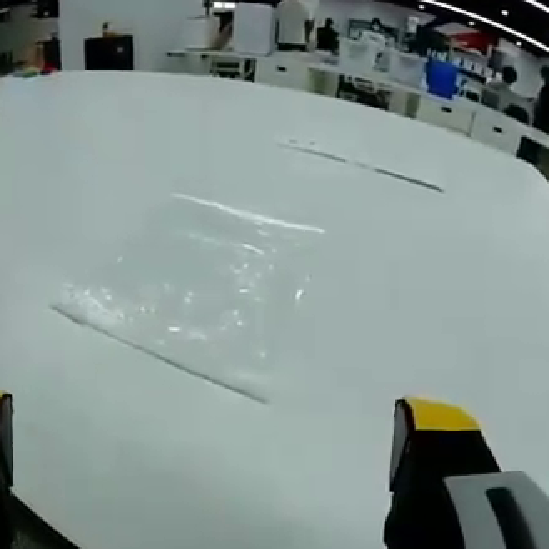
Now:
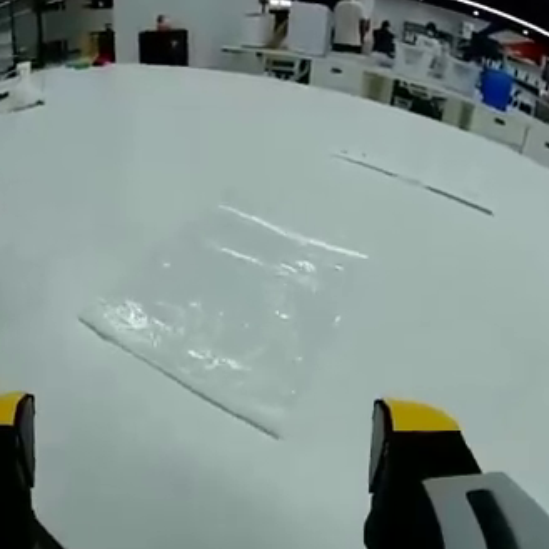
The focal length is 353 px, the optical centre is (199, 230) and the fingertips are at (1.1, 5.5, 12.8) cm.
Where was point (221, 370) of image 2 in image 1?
[195, 343]
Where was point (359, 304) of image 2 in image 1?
[321, 277]
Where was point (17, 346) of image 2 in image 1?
out of view
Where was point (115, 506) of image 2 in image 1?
[109, 485]
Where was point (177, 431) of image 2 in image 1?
[161, 404]
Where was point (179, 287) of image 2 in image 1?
[145, 271]
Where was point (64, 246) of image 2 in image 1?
[29, 241]
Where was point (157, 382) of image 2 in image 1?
[134, 358]
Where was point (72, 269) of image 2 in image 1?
[39, 262]
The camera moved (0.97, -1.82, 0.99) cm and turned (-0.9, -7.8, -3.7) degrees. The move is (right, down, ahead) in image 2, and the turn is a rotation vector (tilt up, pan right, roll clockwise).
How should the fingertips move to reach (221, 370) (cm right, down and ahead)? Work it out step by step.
Same point in image 1: (195, 343)
Lens distortion: too large to triangulate
Estimated depth ~ 21.8 cm
Right of the camera ~ 1.4 cm
Down from the camera ~ 9.2 cm
Offset = (right, down, depth) - fingertips = (1.4, 9.2, 21.8) - (1.1, 5.5, 12.8) = (0.3, 3.7, 9.0) cm
Would the fingertips close on that exact spot? no
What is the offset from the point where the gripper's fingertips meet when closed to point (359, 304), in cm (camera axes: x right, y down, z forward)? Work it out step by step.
Same point in image 1: (321, 277)
Lens distortion: too large to triangulate
Estimated depth ~ 26.4 cm
Right of the camera ~ 13.1 cm
Down from the camera ~ 6.1 cm
Offset = (right, down, depth) - fingertips = (13.1, 6.1, 26.4) - (1.1, 5.5, 12.8) = (12.0, 0.6, 13.6) cm
Would the fingertips close on that exact spot? no
